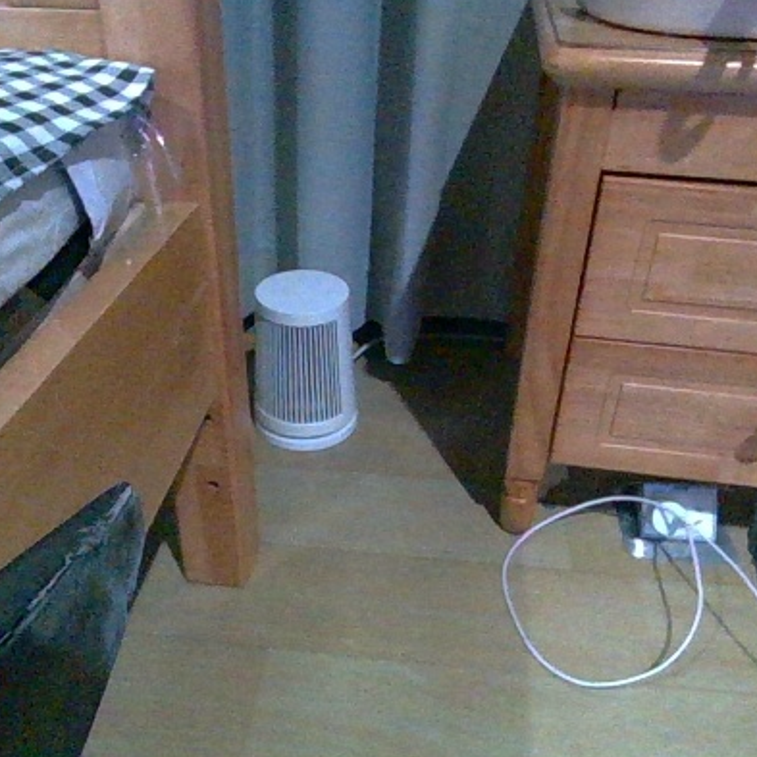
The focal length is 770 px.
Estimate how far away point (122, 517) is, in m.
0.093
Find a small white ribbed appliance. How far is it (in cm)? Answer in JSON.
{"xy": [307, 384], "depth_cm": 90.5}
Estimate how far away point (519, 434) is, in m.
0.757
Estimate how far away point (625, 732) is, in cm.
65.6
